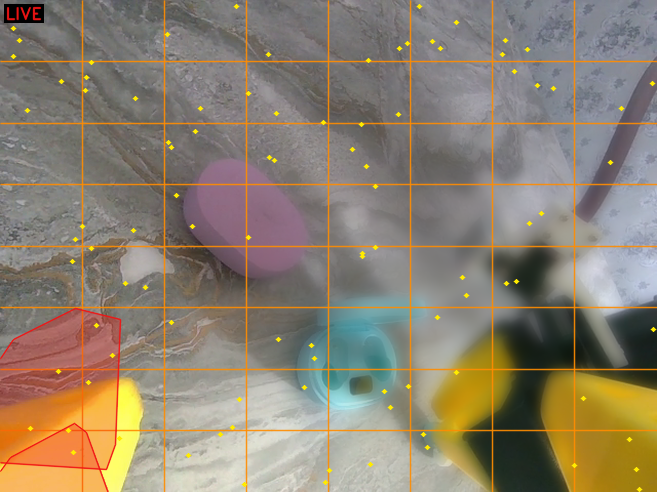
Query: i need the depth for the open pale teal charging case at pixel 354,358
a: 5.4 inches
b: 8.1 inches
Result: b
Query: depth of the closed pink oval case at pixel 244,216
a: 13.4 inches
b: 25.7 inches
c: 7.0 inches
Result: c
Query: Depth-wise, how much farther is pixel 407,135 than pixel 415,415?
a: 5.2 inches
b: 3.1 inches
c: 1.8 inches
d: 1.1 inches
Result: b
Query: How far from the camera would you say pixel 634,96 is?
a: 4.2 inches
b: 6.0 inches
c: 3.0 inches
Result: b
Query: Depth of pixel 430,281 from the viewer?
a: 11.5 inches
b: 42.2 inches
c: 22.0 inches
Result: a
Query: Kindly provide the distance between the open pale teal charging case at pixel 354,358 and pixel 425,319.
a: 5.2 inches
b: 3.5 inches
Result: b
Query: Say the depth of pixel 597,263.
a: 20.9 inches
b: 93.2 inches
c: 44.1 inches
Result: a
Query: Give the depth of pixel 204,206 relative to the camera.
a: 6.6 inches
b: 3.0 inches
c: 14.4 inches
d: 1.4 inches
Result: a
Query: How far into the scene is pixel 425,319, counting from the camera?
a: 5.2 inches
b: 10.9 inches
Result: b
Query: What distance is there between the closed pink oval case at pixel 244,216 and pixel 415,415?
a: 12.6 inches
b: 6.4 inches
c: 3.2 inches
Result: b
